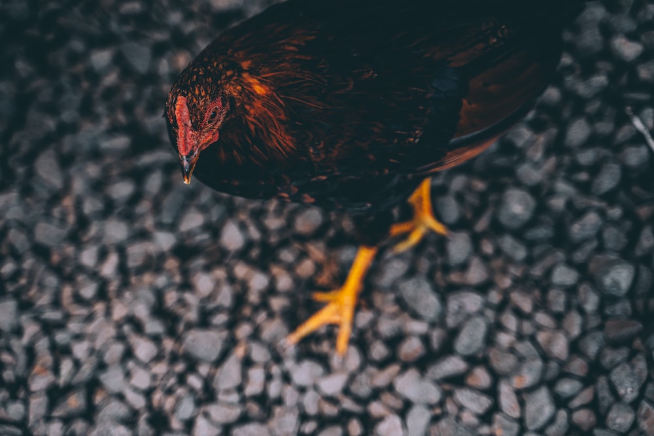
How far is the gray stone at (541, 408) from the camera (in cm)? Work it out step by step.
Edge pixels: (540, 387), (540, 428)
Physical span ≈ 3.4 cm
Span in the image = 428 - 387 = 41 px
Focal length ≈ 1420 px
Distance = focal length · physical span / span in the image = 1420 · 3.4 / 41 = 117.8 cm
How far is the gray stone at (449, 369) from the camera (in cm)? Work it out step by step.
Edge pixels: (426, 374), (467, 363)
Physical span ≈ 3.6 cm
Span in the image = √((467 - 426)² + (374 - 363)²) = 42 px
Distance = focal length · physical span / span in the image = 1420 · 3.6 / 42 = 121.7 cm
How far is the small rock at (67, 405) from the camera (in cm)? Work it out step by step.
Edge pixels: (54, 409), (85, 409)
Physical span ≈ 2.6 cm
Span in the image = 85 - 54 = 31 px
Distance = focal length · physical span / span in the image = 1420 · 2.6 / 31 = 119.1 cm
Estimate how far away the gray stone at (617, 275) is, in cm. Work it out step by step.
Edge pixels: (596, 277), (634, 277)
Physical span ≈ 3.2 cm
Span in the image = 634 - 596 = 38 px
Distance = focal length · physical span / span in the image = 1420 · 3.2 / 38 = 119.6 cm
